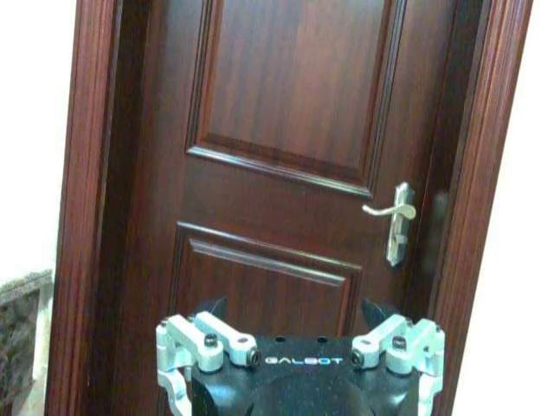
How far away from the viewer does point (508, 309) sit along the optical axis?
57.3cm

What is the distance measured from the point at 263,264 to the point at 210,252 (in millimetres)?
125

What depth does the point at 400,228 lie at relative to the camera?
0.648 metres

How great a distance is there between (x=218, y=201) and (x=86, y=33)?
34.2cm

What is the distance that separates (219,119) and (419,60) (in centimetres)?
45.8

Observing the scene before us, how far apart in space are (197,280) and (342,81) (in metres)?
0.478

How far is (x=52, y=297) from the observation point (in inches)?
22.64

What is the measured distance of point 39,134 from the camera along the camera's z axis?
572mm

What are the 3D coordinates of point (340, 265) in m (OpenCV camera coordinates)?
(0.137, 0.097, 0.666)

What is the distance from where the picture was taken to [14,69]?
56.5 centimetres

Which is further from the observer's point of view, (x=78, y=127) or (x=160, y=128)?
(x=160, y=128)

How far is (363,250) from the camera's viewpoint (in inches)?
26.11

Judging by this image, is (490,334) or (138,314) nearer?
(490,334)

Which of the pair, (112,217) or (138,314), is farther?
(138,314)

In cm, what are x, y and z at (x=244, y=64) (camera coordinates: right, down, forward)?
(-8.4, -24.4, 63.4)

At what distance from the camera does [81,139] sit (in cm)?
54.5

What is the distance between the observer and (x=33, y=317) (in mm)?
563

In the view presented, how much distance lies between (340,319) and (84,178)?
23.26 inches

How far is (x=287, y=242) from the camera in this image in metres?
0.662

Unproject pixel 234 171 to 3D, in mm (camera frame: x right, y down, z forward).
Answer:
(-109, -67, 650)

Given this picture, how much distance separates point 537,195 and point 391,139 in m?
0.283
